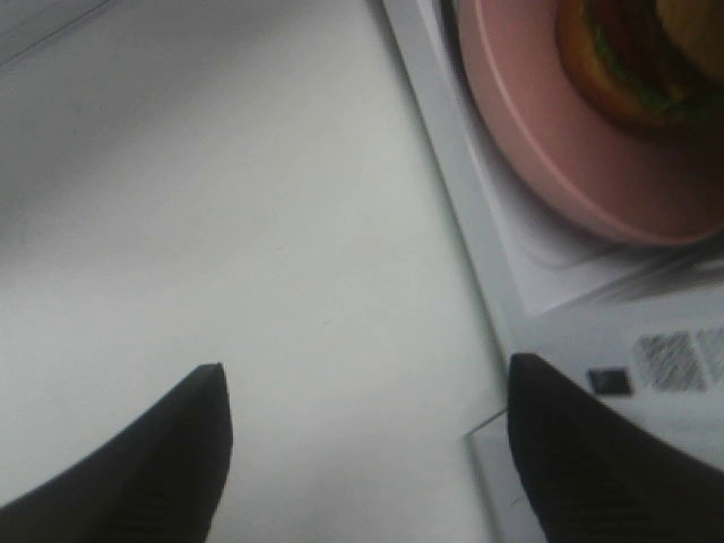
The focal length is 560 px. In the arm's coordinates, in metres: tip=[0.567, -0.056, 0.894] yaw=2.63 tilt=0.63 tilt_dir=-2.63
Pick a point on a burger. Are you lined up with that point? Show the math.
Burger: pixel (646, 57)
Where the gripper would land if lowered vertically: (235, 368)
Gap right in the picture ≈ 0.184 m
Gap up in the picture ≈ 0.155 m
Picture right, in the arm's axes = (cos(yaw), sin(yaw)) = (cos(2.63), sin(2.63)) = (-0.872, 0.490)
Picture up, in the arm's axes = (-sin(yaw), cos(yaw)) = (-0.490, -0.872)
Move = gap right × picture right + gap up × picture up = 0.184 × (-0.872, 0.490) + 0.155 × (-0.490, -0.872) = (-0.236, -0.045) m
Goal = tip + move = (0.567, -0.056) + (-0.236, -0.045) = (0.331, -0.101) m
Distance to move = √((-0.236)² + (-0.045)²) = 0.240 m
Lined up (within 0.02 m)? 0.240 ≥ 0.02, so no
